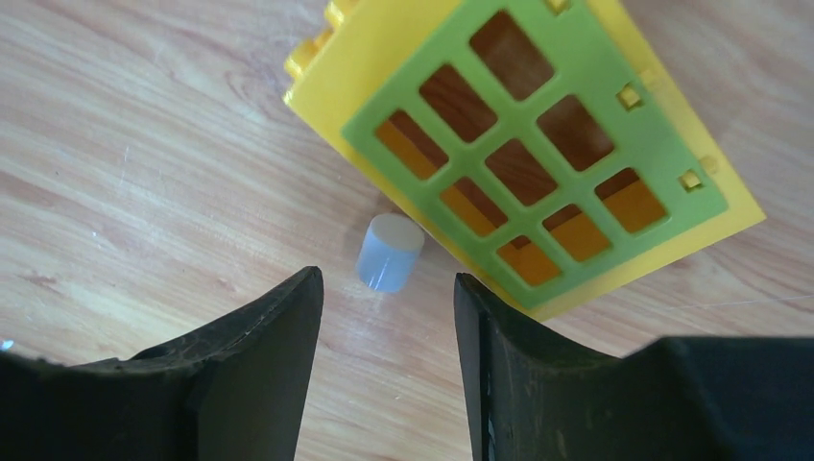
Prompt: Checking: how far is the small pale cap located at (390,253) from my camera right now? I need it in inches.
Response: 5.5

Prompt: Would the tool's pointing direction hit within 1 inch of the small pale cap located at (390,253)? Return a boolean.
Response: True

